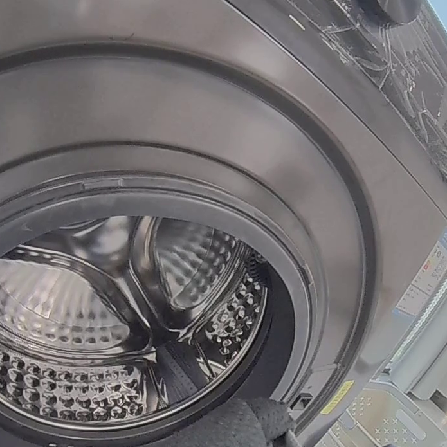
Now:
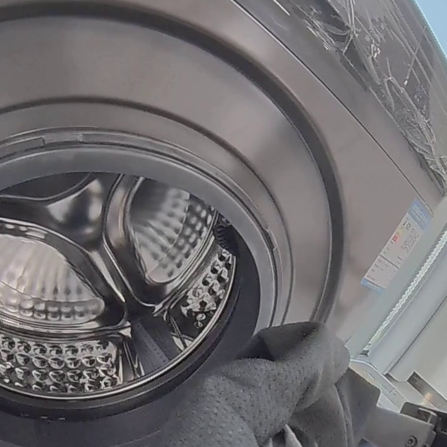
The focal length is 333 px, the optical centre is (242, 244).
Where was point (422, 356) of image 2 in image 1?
[445, 374]
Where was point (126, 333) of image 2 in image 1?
[151, 358]
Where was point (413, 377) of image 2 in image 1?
[436, 395]
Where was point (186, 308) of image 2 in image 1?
[211, 333]
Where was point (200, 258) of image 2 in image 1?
[224, 283]
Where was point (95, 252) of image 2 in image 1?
[120, 278]
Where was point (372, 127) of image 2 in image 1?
[405, 159]
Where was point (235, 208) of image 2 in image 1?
[272, 246]
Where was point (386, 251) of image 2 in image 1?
[417, 280]
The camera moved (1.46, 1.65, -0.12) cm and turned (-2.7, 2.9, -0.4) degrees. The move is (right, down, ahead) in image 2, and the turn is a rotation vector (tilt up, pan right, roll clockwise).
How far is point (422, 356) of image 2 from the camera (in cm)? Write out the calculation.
In image 1: (445, 374)
Lens distortion: too large to triangulate
Depth ≈ 201.4 cm
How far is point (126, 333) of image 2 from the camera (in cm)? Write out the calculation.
In image 1: (151, 358)
Lens distortion: too large to triangulate
Depth ≈ 57.2 cm
